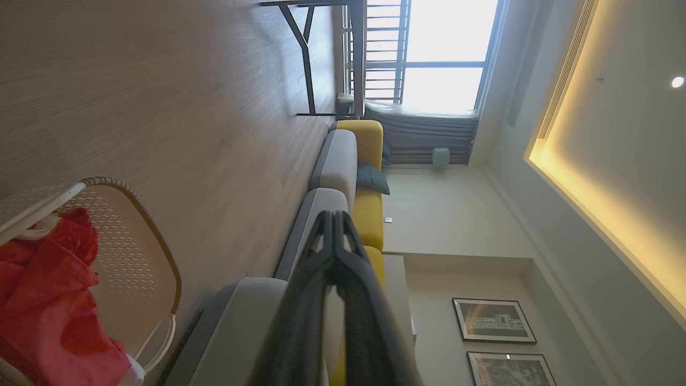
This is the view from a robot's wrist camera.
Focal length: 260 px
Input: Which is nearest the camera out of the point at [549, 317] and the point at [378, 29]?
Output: The point at [549, 317].
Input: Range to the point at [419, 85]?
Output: Roughly 3.91m.
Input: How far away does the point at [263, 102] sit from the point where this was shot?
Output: Roughly 1.23m.
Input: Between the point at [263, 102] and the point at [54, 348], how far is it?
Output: Roughly 1.10m.
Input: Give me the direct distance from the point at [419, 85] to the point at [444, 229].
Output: Roughly 2.22m.
